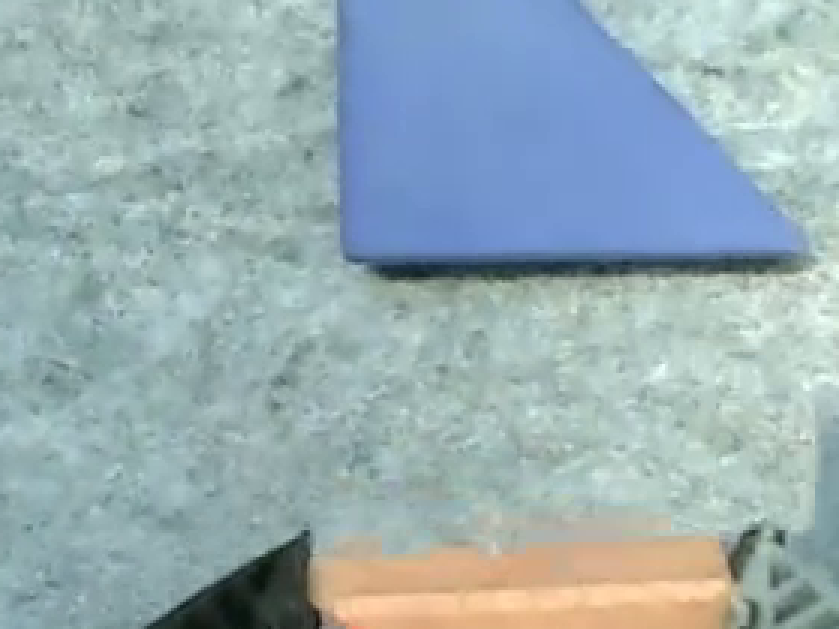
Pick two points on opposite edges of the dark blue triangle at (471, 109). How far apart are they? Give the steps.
Real size ≈ 3.2 cm
Edges: (340, 237), (580, 4)
Size in the image = √((580 − 340)² + (237 − 4)²) = 334 px
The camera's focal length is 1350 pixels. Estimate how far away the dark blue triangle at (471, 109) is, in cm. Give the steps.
Distance from the camera = focal length × real size ÷ size in the image = 1350 × 3.2 ÷ 334 = 12.9 cm
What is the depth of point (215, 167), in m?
0.146
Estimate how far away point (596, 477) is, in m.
0.155
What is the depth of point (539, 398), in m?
0.152
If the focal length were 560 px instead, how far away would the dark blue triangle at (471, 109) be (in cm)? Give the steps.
Distance from the camera = focal length × real size ÷ size in the image = 560 × 3.2 ÷ 334 = 5.4 cm
